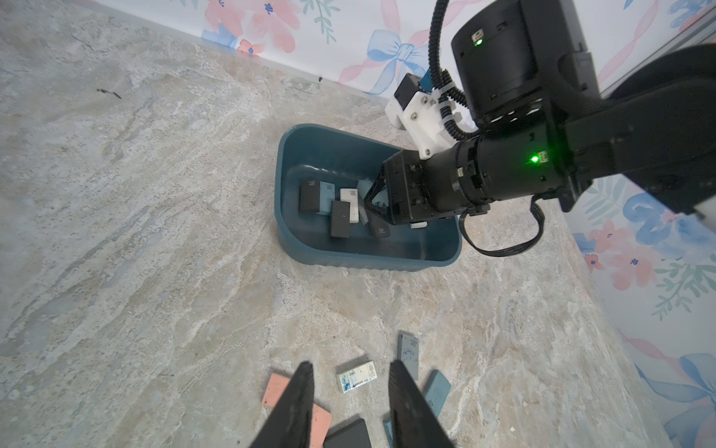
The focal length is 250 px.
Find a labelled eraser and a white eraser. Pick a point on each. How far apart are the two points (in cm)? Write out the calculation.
Labelled eraser: at (309, 193), depth ≈ 32.6 cm
White eraser: at (359, 375), depth ≈ 26.6 cm
Offset across the image ≈ 19.8 cm
Depth offset = 32.6 - 26.6 = 6.0 cm
Distance = √(offset across the image² + depth offset²) = √(19.8² + 6.0²) = 20.7 cm
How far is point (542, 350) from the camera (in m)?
0.41
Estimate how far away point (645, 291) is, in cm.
52.3
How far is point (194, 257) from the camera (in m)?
0.26
